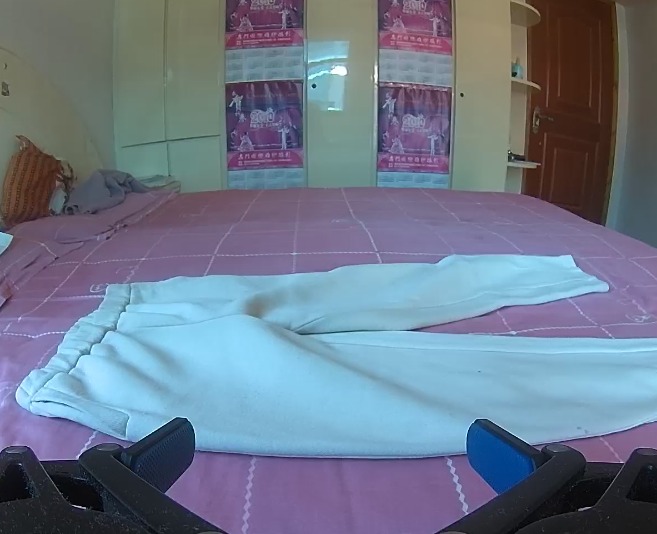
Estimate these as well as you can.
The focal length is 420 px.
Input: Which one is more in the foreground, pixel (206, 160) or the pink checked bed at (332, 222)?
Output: the pink checked bed at (332, 222)
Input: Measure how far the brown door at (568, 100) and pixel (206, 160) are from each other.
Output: 96.6in
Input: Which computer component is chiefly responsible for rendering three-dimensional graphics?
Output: The graphics processing unit (GPU)
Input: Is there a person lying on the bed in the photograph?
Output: No, there is not.
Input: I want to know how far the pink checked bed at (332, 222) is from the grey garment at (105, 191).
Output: 34.9in
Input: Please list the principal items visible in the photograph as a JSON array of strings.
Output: ["trousers", "bed", "posters", "wardrobe", "door", "corner shelves", "grey cloth", "gripper fingers"]
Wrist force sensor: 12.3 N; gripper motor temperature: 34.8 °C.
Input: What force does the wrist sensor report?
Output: The wrist force sensor reports 12.3 N.
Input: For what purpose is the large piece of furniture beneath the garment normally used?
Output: Sleeping or resting
